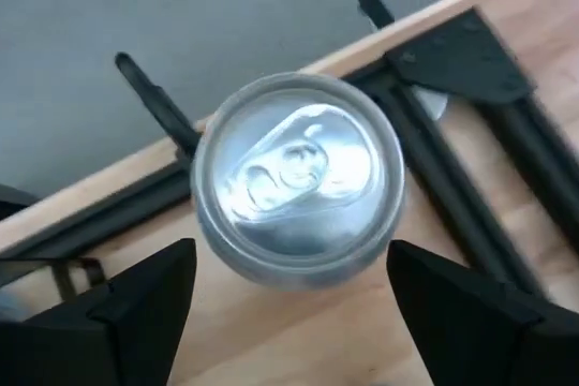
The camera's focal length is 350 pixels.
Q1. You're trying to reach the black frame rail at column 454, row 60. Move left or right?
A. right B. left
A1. A

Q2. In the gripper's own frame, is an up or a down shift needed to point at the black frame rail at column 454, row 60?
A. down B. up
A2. B

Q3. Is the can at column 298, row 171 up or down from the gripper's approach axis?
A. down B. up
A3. B

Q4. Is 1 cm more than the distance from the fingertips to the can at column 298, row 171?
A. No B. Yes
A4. A

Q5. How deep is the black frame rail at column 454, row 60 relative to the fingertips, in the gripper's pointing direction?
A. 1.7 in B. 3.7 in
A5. B

